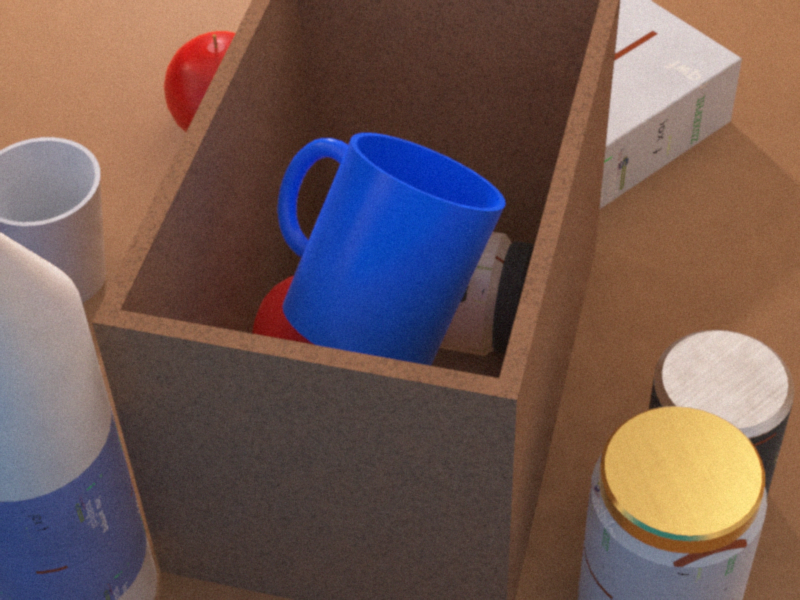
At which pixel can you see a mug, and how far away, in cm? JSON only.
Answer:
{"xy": [385, 246], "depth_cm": 75.0}

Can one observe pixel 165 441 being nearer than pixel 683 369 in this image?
Yes

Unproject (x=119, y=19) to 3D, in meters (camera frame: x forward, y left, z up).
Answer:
(1.211, 0.219, 0.219)

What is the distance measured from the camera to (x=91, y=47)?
1.19 metres

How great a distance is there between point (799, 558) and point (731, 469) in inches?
5.87

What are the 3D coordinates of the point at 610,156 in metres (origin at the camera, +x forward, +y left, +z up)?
(1.028, -0.140, 0.095)

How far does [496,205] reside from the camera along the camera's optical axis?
2.577 ft

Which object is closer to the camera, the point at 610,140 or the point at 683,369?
the point at 683,369

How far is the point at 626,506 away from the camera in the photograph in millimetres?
746

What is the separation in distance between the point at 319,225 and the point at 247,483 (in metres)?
0.14

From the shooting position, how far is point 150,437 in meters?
0.78

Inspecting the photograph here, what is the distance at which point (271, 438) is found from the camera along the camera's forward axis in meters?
0.75

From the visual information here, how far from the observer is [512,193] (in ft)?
3.28

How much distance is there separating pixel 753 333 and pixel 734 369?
165 mm

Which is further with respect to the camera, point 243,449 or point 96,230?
point 96,230

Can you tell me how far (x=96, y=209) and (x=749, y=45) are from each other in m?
0.51

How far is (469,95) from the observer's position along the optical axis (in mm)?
947

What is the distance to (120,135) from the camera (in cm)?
112.3

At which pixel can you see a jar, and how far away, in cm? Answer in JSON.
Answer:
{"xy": [673, 510], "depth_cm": 74.4}
